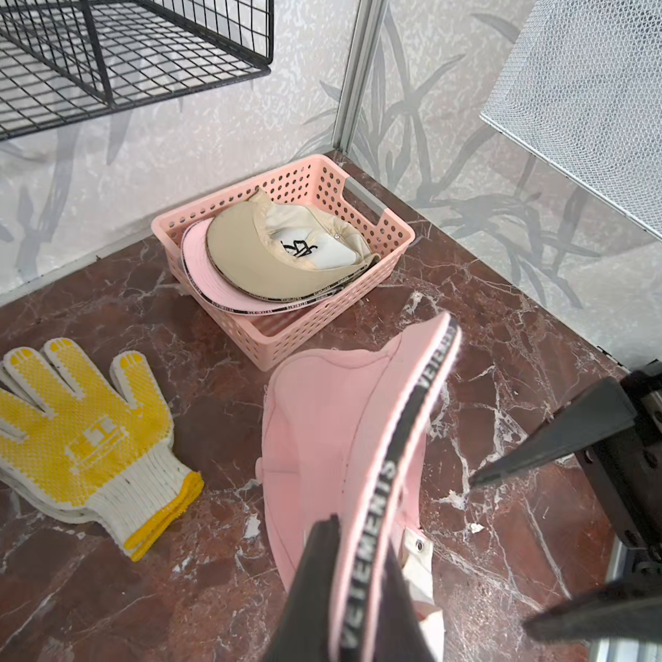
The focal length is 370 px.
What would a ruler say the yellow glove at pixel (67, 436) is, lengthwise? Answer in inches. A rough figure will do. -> 9
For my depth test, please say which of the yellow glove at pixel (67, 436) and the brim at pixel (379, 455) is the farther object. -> yellow glove
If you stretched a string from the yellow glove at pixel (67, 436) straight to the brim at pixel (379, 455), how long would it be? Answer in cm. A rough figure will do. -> 40
